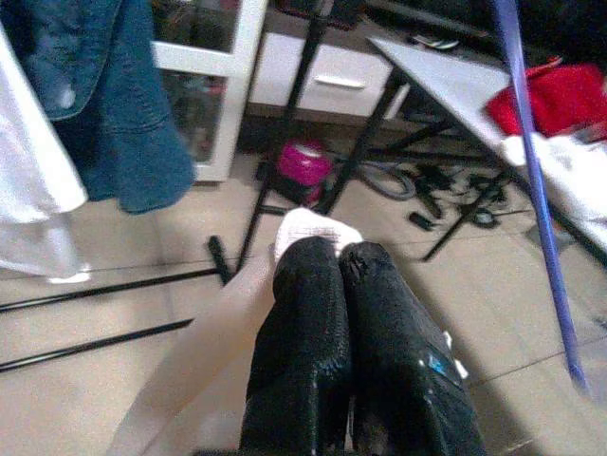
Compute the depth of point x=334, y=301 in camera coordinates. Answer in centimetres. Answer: 6.7 cm
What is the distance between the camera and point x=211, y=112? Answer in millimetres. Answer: 1135 mm
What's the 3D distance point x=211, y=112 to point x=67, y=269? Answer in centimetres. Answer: 58.2 cm
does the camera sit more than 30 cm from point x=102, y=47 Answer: Yes
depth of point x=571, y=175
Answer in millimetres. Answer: 450 mm
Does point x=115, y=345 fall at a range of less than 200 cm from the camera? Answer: Yes
